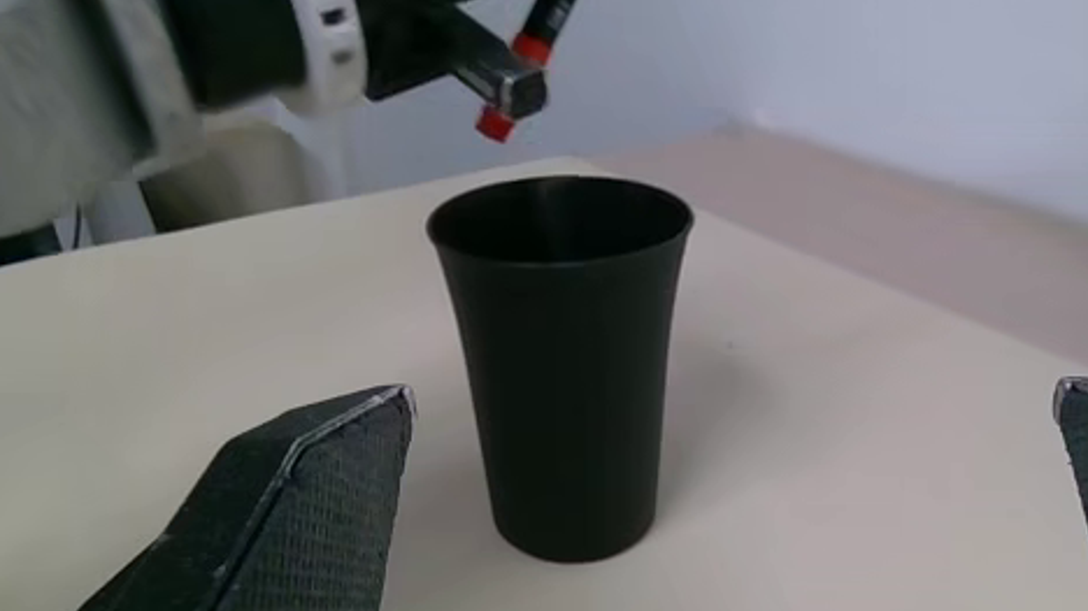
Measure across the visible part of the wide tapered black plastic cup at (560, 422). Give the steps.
Real span ≈ 12.9 cm
Opposite edges: (560, 177), (560, 561)
Span in the image = 561 - 177 = 384 px
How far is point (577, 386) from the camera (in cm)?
27.3
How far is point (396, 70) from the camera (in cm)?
21.3
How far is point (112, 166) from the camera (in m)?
0.183
